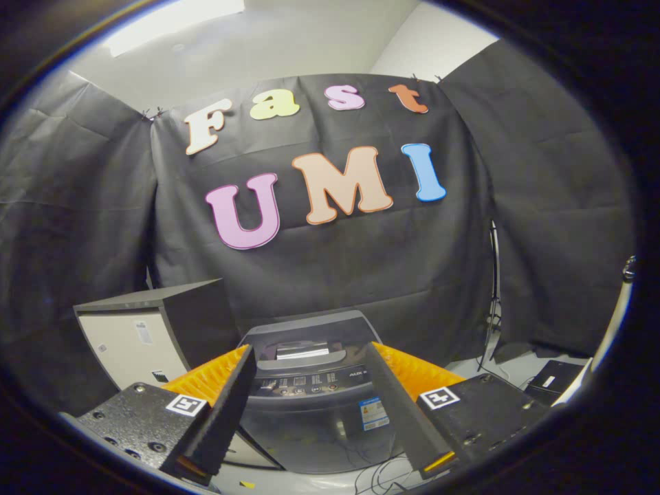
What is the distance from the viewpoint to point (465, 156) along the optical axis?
0.876 meters

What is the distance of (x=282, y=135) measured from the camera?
2.633 ft

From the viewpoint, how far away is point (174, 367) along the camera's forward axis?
29.9 centimetres

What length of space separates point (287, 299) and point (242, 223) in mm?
371

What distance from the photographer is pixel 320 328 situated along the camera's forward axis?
23.35 inches

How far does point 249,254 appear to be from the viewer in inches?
31.58

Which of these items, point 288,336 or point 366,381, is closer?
point 366,381

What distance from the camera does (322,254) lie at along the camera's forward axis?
32.11 inches

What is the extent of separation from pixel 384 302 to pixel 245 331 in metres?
0.568

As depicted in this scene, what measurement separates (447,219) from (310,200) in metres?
0.569

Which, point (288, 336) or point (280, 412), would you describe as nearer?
point (280, 412)

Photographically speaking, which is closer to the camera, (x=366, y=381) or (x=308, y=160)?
(x=366, y=381)

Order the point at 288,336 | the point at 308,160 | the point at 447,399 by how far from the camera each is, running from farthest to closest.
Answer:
the point at 308,160
the point at 288,336
the point at 447,399

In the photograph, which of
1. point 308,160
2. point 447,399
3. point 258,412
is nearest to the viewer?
point 447,399

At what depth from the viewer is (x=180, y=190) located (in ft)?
2.567

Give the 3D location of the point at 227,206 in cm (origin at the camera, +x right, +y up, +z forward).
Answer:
(-38.7, 18.4, 78.8)

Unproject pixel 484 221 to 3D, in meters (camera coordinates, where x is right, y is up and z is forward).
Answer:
(0.758, 0.152, 0.910)

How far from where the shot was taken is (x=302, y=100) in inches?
32.69

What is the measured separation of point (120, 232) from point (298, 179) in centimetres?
73.6

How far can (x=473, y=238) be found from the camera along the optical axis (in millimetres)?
879

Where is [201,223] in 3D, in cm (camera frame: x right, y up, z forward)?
(-50.8, 11.8, 79.2)

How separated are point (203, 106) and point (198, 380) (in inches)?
50.38

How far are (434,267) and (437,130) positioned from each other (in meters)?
0.762
